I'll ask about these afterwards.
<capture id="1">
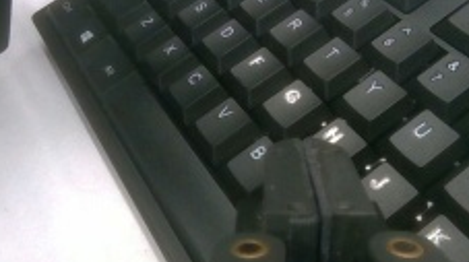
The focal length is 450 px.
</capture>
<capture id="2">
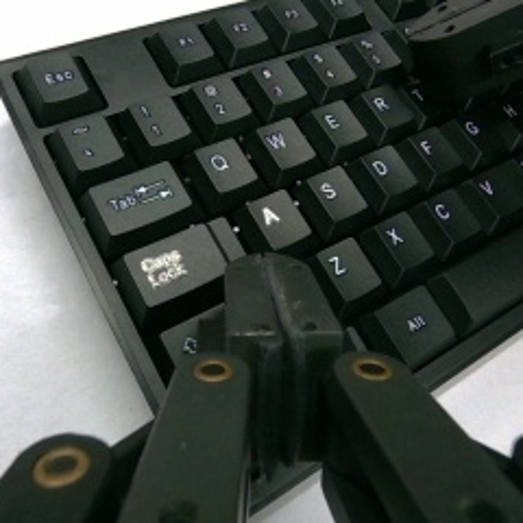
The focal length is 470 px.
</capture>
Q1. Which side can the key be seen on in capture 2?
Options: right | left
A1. left

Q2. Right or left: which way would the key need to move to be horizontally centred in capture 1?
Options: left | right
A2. left

